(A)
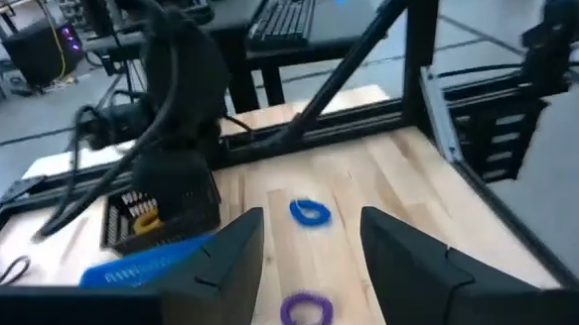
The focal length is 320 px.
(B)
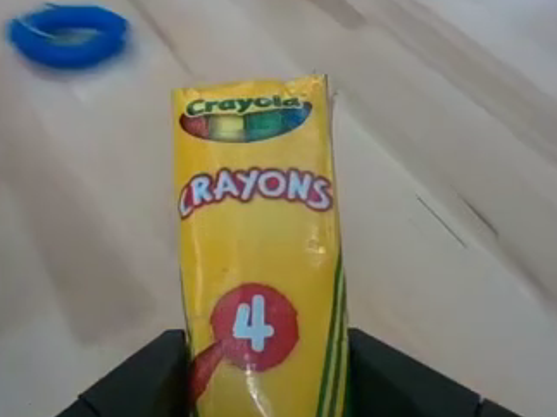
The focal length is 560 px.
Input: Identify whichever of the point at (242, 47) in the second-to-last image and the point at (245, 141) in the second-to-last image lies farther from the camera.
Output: The point at (242, 47) in the second-to-last image.
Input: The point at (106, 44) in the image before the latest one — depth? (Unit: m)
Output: 0.832 m.
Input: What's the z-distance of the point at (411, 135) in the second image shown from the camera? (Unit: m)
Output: 0.227 m.
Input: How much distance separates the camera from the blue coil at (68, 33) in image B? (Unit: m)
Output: 0.269 m.
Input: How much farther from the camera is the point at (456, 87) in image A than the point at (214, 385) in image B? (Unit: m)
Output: 0.512 m.
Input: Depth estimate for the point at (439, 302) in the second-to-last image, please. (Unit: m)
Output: 0.063 m.
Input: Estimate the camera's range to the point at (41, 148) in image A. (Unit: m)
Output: 2.652 m.
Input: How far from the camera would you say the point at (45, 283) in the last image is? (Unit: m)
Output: 0.189 m.
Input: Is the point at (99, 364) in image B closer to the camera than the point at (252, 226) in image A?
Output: Nope.
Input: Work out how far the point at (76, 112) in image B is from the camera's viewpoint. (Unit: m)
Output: 0.240 m.
